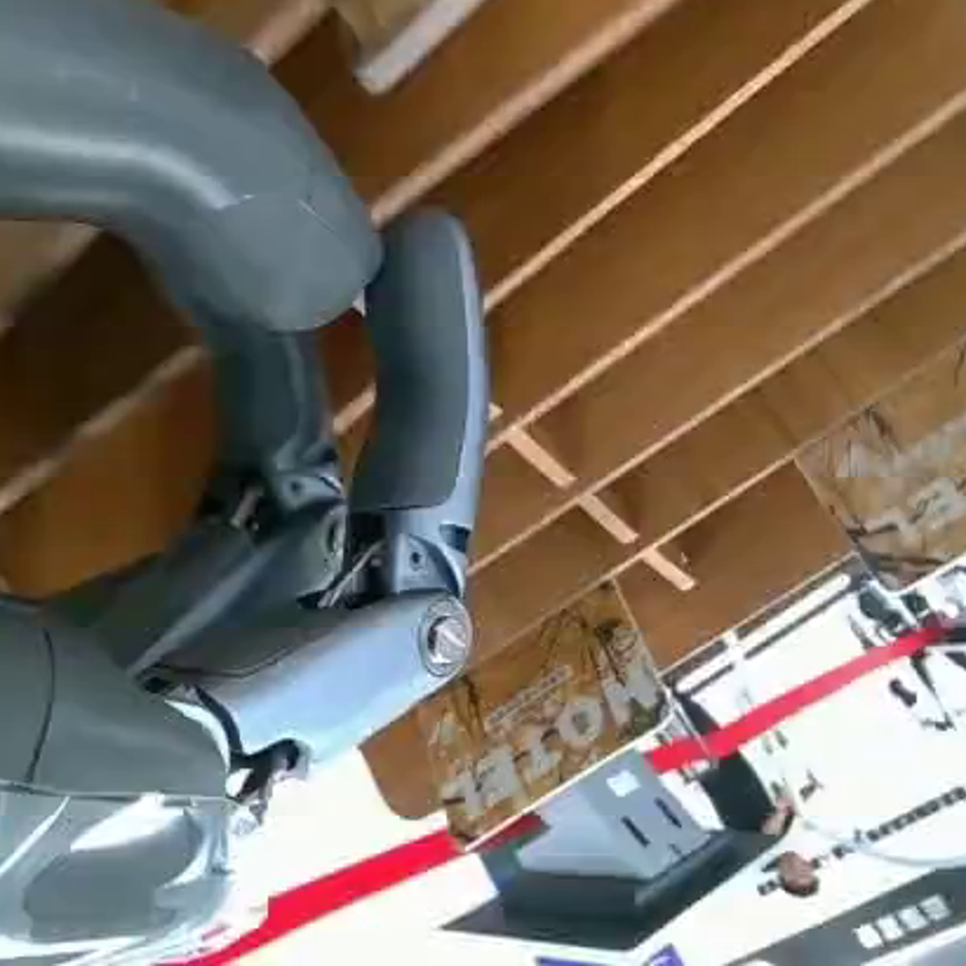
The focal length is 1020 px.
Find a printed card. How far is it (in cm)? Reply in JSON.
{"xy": [527, 715], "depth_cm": 21.7}
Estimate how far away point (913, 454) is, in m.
0.191
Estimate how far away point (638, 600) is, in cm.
24.0
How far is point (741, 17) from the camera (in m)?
0.160
